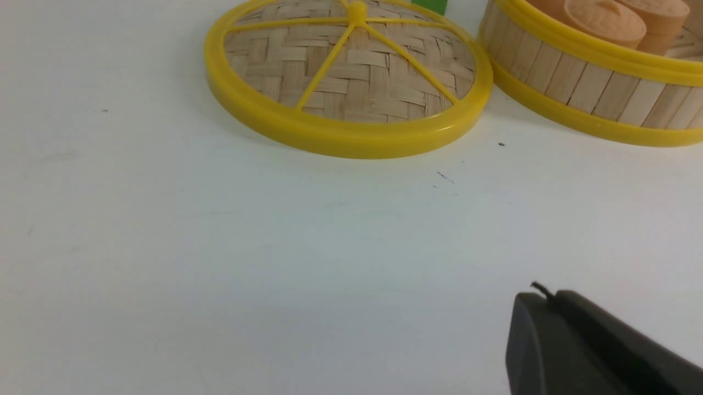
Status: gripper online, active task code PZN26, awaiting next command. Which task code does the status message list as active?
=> PZN26
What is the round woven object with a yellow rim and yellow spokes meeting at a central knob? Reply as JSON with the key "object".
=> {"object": "lid"}
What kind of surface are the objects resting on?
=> They are resting on a plain, whitish flat surface with a few small marks.
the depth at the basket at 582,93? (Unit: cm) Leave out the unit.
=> 40.2
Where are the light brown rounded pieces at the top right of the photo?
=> They are inside the round container with slatted sides and yellow rims.
